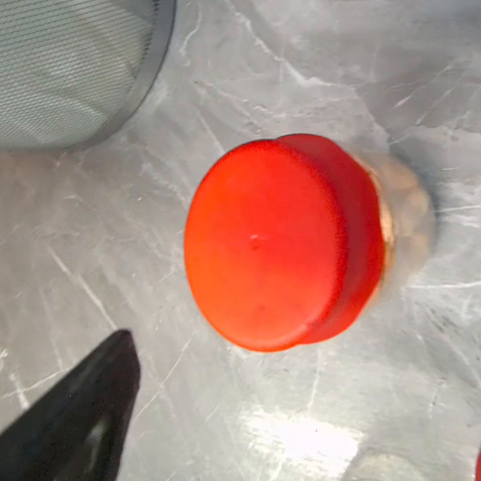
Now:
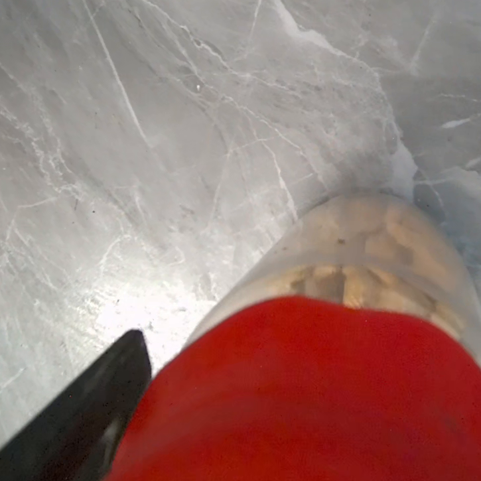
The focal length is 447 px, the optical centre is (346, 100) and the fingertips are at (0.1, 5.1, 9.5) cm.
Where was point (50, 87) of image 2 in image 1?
[182, 159]
